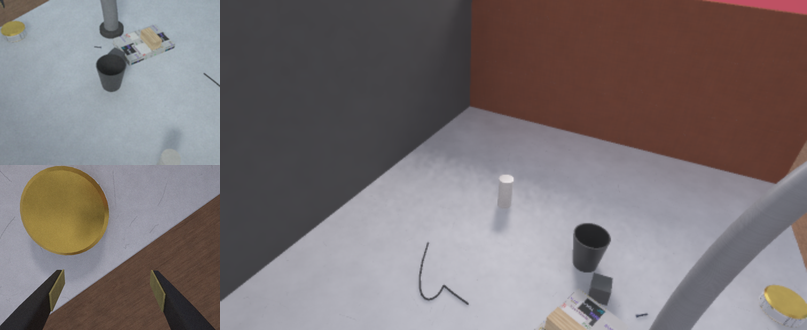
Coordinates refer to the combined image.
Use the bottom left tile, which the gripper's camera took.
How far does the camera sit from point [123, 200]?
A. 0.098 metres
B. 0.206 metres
B.
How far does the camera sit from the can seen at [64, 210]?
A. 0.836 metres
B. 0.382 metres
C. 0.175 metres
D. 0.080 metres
C.
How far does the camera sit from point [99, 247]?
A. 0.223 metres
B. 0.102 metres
A.
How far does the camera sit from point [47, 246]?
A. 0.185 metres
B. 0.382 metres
A.
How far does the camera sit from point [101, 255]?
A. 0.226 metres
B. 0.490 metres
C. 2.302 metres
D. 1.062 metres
A.
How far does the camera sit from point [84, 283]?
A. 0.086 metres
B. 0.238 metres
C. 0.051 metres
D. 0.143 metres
B.
